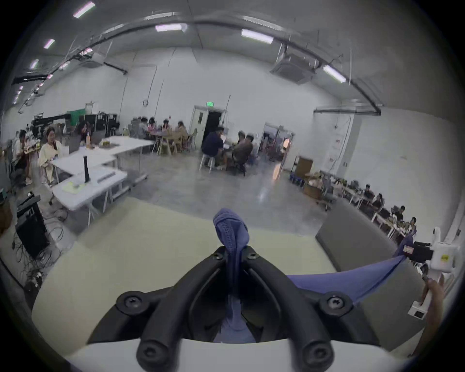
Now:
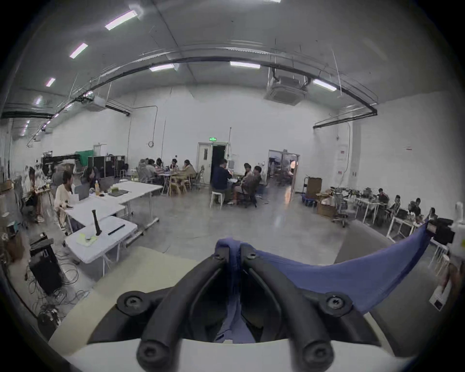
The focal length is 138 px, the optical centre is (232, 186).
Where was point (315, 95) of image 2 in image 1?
[323, 81]
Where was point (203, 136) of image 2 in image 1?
[200, 100]
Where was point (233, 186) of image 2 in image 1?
[224, 152]
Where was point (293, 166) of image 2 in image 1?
[285, 145]
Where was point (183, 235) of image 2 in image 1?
[170, 193]
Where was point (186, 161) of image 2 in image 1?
[179, 122]
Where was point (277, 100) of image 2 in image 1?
[282, 76]
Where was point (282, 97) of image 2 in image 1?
[288, 74]
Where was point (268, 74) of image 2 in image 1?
[279, 50]
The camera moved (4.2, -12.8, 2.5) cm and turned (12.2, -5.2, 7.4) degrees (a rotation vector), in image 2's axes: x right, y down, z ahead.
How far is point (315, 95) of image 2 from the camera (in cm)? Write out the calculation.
Match in image 1: (323, 81)
Lens distortion: too large to triangulate
Estimated depth ≈ 500.2 cm
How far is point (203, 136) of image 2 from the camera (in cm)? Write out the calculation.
Match in image 1: (200, 100)
Lens distortion: too large to triangulate
Estimated depth ≈ 631.9 cm
